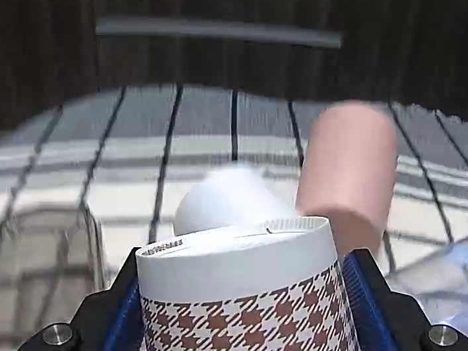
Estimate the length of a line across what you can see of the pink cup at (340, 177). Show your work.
True span ~ 6.4 cm
Edges: (301, 169), (392, 189)
Span in the image = sqrt((392 - 301)**2 + (189 - 169)**2) = 93 px
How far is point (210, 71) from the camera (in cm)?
96.4
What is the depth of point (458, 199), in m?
0.335
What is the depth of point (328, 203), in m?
0.238
